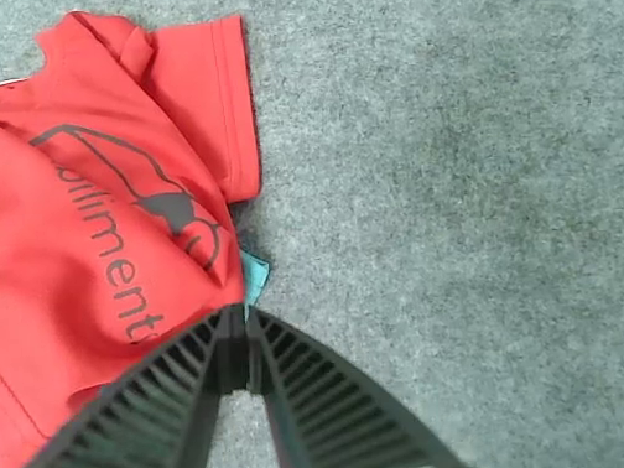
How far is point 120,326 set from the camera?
0.704 feet

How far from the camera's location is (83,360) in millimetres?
198

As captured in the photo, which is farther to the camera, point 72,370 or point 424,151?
point 424,151

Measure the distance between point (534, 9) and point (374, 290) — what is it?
6.00 inches

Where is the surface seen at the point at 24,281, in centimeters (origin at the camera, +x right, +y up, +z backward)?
(-10.6, -1.8, -20.2)

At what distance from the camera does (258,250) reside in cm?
27.7

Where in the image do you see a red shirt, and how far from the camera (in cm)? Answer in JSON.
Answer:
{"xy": [43, 249], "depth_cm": 20.9}

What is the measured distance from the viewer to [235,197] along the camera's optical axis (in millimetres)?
269

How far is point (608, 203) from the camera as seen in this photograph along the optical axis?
0.908 ft

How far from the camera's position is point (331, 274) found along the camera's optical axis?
0.278 metres

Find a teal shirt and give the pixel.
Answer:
(253, 273)

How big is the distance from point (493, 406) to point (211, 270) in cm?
15.3

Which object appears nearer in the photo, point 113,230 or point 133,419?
point 133,419

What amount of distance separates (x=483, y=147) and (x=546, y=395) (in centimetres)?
12.1

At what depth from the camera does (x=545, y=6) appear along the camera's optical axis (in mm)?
273

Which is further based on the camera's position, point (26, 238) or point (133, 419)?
point (26, 238)

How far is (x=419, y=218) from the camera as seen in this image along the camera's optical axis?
0.277 metres

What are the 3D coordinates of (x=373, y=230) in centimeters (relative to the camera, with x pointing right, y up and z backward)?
(3.0, 0.2, -27.7)

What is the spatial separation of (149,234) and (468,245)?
0.151m
